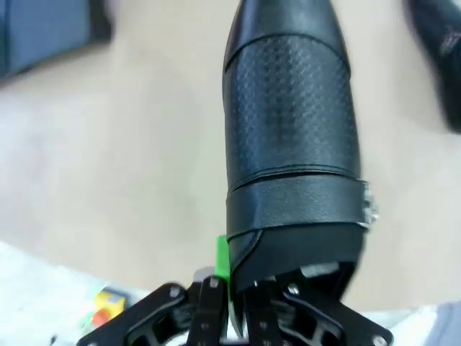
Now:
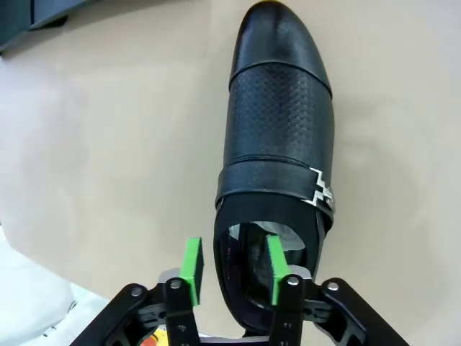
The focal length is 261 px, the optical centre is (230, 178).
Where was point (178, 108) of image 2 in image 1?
[97, 123]
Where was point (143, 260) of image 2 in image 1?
[82, 233]
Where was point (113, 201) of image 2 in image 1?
[62, 190]
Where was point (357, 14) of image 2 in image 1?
[202, 43]
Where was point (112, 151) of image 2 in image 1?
[61, 155]
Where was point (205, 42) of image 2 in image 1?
[111, 79]
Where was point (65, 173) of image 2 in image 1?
[33, 174]
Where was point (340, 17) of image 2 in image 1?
[190, 48]
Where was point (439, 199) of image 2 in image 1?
hidden
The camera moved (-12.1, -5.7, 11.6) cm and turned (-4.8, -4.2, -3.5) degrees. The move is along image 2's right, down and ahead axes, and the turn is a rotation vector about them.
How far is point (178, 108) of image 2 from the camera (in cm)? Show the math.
Match in image 1: (97, 123)
Lens distortion: too large to triangulate
Estimated depth ≈ 25.2 cm
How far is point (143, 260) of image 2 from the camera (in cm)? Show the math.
Match in image 1: (82, 233)
Lens distortion: too large to triangulate
Estimated depth ≈ 30.4 cm
